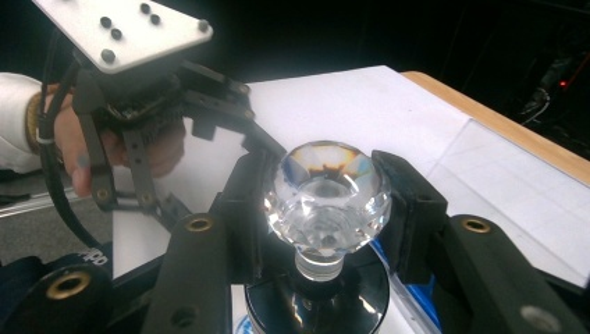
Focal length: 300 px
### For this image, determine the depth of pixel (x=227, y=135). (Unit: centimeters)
38.3cm

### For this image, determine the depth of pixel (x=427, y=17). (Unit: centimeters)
131.6cm

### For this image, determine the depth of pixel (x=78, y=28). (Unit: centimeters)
14.7cm

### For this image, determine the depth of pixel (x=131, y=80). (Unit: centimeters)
18.1cm

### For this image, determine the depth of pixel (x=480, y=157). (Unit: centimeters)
26.4cm

